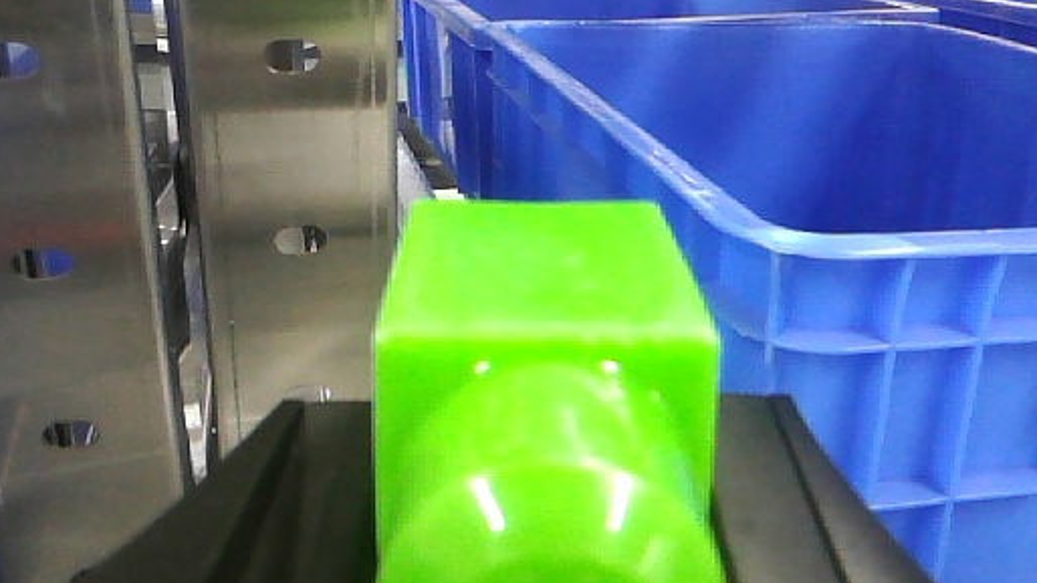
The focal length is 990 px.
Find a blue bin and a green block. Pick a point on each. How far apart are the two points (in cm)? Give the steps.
Blue bin: at (945, 247), depth ≈ 25.1 cm
Green block: at (545, 515), depth ≈ 7.6 cm
Gap in the image plane ≈ 10.6 cm
Depth gap = 25.1 - 7.6 = 17.5 cm
Total distance = √(gap in the image plane² + depth gap²) = √(10.6² + 17.5²) = 20.5 cm
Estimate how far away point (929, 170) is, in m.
0.663
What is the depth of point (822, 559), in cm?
7.8
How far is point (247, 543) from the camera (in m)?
0.083
